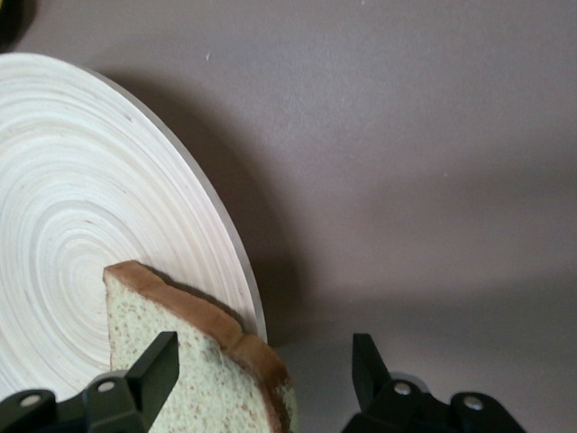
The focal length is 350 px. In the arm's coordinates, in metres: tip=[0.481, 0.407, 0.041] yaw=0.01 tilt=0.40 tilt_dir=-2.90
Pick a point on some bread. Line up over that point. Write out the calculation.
Bread: at (233, 388)
Spot straight below the gripper: (267, 345)
Error right in the image ≈ -0.013 m
Error up in the image ≈ -0.018 m
Image right, in the arm's axes = (cos(yaw), sin(yaw)) = (cos(0.01), sin(0.01)) = (1.000, 0.010)
Image up, in the arm's axes = (-sin(yaw), cos(yaw)) = (-0.010, 1.000)
Move = error right × image right + error up × image up = -0.013 × (1.000, 0.010) + (-0.018) × (-0.010, 1.000) = (-0.013, -0.018) m
New position = tip + move = (0.481, 0.407) + (-0.013, -0.018) = (0.468, 0.389) m
Distance to move = √((-0.013)² + (-0.018)²) = 0.022 m
Lined up to begin with (within 0.02 m)? 0.022 ≥ 0.02, so no
